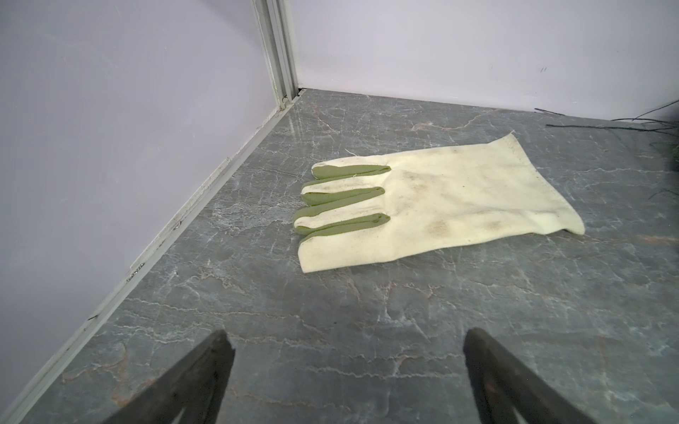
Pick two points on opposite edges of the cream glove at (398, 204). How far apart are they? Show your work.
Real span ≈ 25.5 cm
Opposite edges: (293, 219), (548, 183)
Apparent span = sqrt((548 - 293)^2 + (219 - 183)^2) = 258 px
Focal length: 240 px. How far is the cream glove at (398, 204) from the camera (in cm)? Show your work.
Depth = focal length * real span / apparent span = 240 * 25.5 / 258 = 23.7 cm
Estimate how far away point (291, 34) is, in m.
0.381
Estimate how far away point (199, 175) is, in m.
0.315
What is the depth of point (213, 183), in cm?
30.5
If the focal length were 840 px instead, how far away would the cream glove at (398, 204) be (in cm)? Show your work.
Depth = focal length * real span / apparent span = 840 * 25.5 / 258 = 83.0 cm
